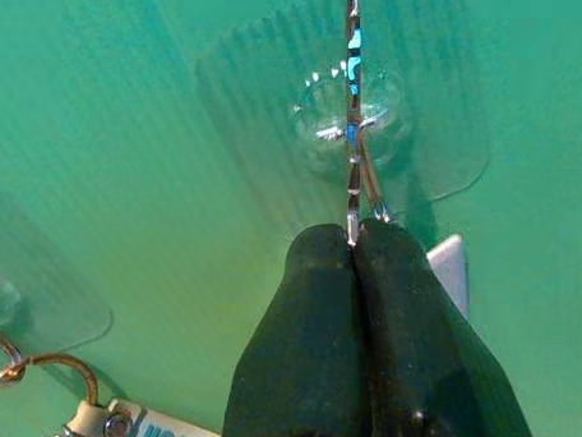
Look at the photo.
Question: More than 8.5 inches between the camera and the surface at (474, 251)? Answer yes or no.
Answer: No

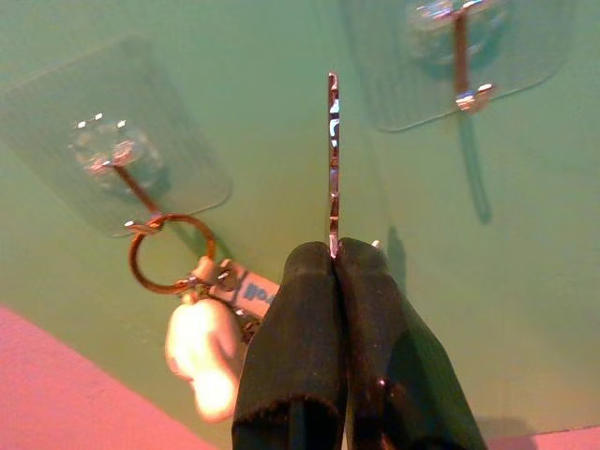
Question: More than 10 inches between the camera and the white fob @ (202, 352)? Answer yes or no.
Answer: No

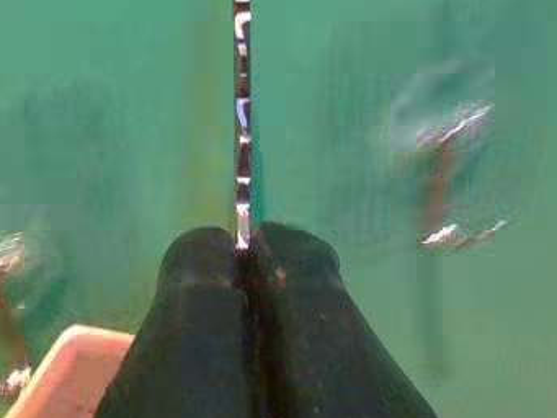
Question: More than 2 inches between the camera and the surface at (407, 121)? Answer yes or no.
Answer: Yes

